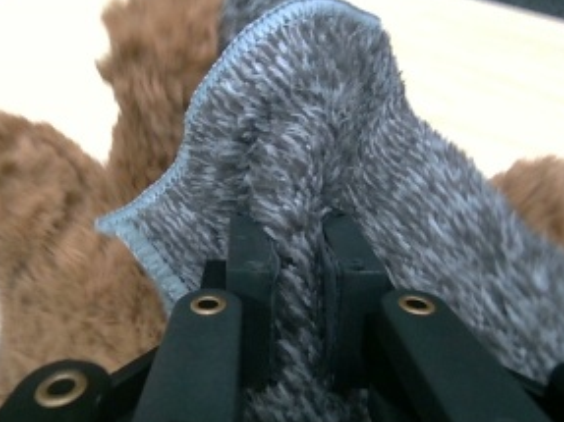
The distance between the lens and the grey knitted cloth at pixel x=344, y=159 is 10.4 cm.
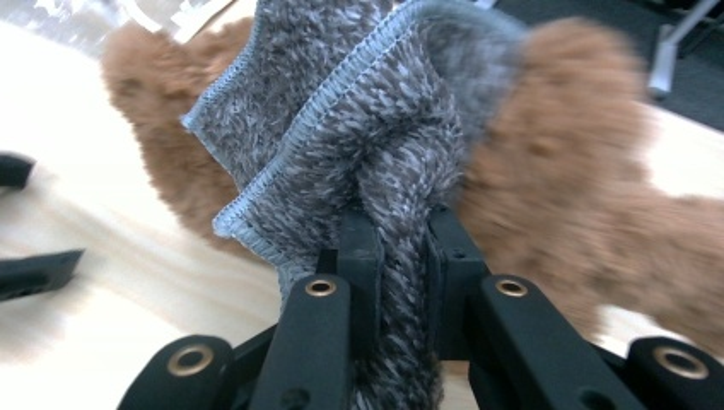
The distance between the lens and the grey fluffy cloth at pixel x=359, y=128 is 8.3 cm.
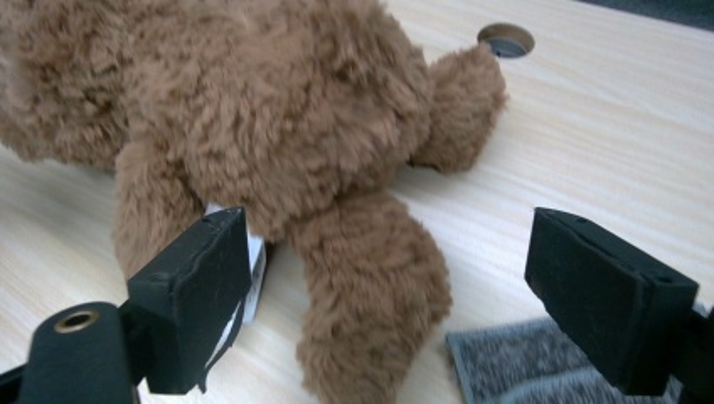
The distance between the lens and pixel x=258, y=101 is 15.7 cm.
